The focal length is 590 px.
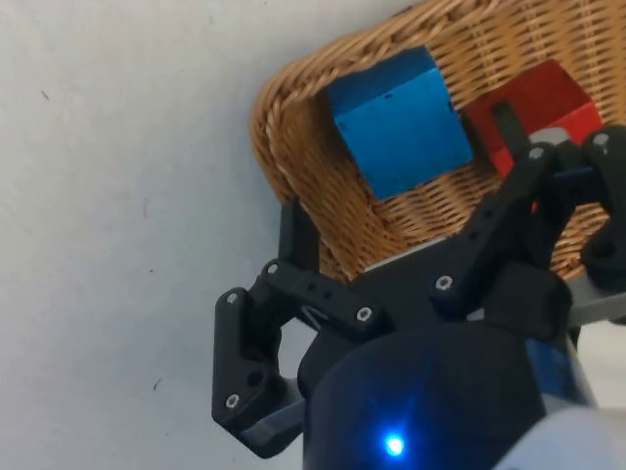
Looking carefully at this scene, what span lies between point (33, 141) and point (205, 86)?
0.103 m

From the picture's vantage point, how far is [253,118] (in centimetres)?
25.9

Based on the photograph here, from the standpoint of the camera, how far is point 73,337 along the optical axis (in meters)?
0.436

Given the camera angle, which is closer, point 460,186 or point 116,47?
point 116,47

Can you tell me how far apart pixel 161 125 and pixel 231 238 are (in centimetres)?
8.8

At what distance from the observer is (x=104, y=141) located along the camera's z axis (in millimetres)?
336

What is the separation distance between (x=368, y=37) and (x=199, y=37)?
0.103m

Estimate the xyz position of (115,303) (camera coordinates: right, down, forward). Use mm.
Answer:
(-139, 40, 416)

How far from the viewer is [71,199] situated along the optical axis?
359 mm

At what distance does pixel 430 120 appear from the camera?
0.860 feet

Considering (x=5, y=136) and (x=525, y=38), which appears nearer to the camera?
(x=525, y=38)

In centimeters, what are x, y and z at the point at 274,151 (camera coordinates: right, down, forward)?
(-1.8, -4.2, 26.8)

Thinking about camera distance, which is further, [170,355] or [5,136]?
[170,355]

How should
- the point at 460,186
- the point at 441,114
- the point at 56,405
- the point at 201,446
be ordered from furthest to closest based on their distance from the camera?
the point at 201,446 → the point at 56,405 → the point at 460,186 → the point at 441,114

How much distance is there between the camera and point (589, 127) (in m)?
0.270

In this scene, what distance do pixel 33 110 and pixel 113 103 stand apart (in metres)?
0.043

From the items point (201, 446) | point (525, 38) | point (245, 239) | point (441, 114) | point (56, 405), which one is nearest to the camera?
point (441, 114)

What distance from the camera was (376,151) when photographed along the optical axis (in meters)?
0.271

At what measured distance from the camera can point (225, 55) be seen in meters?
0.308

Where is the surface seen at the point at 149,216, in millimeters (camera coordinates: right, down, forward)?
(-103, -18, 371)

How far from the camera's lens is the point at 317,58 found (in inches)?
9.66

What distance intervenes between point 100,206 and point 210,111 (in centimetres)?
9.6

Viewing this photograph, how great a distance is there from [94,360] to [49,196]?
0.151m
